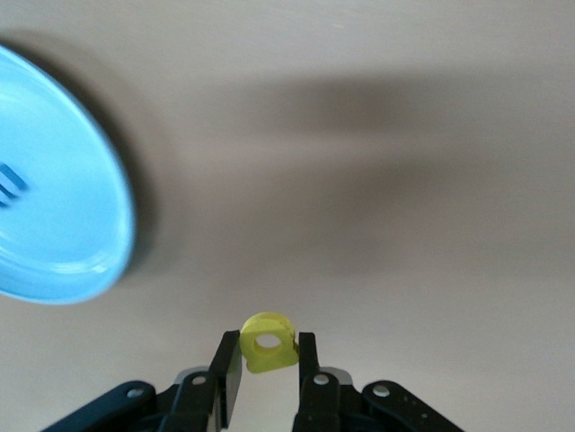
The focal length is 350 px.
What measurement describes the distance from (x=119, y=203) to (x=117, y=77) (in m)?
0.08

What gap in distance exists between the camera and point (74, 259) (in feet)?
0.91

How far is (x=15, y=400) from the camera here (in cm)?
39.5

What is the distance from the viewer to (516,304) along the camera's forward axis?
0.25 meters

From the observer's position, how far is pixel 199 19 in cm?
19.3

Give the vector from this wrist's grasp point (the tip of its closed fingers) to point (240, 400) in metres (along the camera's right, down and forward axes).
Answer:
(-0.039, 0.117, 0.179)

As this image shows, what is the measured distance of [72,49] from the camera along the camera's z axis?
8.25 inches

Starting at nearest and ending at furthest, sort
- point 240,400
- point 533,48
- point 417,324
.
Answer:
point 533,48 → point 417,324 → point 240,400

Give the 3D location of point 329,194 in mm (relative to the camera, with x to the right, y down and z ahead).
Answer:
(26, -16, 230)

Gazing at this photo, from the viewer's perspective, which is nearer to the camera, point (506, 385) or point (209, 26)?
point (209, 26)

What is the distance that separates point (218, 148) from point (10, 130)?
146mm

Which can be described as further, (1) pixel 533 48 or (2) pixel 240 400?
(2) pixel 240 400

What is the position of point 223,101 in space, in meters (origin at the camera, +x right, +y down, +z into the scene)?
(-0.041, -0.072, 0.212)

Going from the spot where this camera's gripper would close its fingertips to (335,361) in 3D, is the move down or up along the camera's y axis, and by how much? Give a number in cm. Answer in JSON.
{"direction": "down", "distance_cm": 5.9}

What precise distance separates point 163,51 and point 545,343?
13.10 inches

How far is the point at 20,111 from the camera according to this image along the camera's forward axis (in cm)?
22.8

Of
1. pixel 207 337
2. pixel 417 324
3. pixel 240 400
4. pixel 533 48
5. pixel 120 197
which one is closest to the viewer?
pixel 533 48

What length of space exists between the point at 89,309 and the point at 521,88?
0.36 meters

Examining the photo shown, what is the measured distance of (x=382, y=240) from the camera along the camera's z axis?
239 millimetres

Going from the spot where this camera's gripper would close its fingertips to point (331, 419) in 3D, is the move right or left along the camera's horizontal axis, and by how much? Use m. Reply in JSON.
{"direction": "right", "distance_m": 0.021}

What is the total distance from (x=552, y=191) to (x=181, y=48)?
235mm

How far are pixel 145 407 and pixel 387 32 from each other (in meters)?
0.20

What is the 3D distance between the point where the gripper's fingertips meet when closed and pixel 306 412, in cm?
7.3

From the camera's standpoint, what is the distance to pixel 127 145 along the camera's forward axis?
9.19 inches

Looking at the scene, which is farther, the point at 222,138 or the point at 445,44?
the point at 222,138

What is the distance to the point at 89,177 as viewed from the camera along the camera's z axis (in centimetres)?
24.2

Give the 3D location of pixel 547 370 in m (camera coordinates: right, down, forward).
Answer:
(0.202, 0.118, 0.271)
